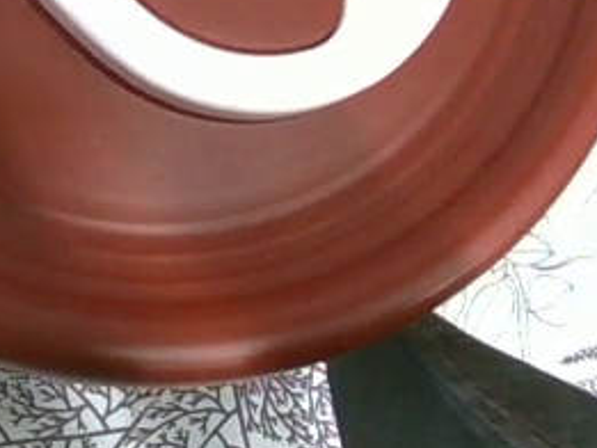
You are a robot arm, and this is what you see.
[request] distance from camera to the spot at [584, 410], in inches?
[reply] 3.9 inches.
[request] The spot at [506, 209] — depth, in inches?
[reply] 4.1 inches.
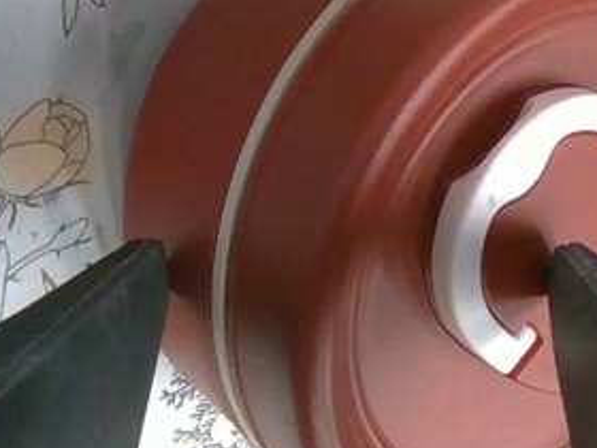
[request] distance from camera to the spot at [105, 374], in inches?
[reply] 4.7 inches.
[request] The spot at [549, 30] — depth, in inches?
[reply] 5.3 inches.
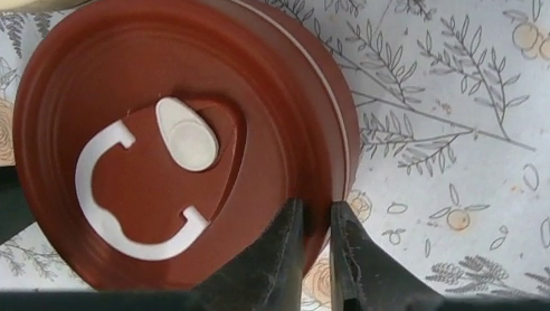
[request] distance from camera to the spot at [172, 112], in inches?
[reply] 5.9 inches.
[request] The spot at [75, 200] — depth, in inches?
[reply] 6.9 inches.
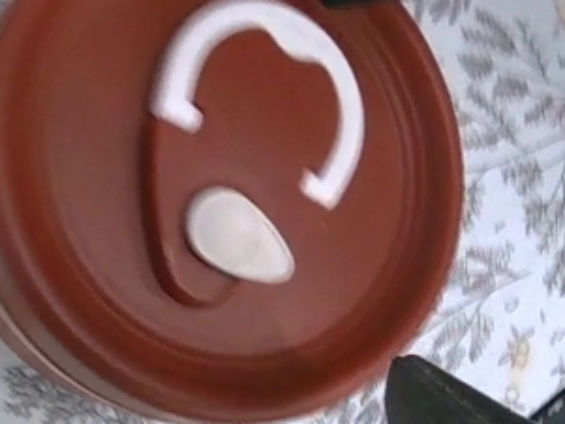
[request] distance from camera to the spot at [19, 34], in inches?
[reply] 6.0 inches.
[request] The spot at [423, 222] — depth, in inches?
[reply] 7.5 inches.
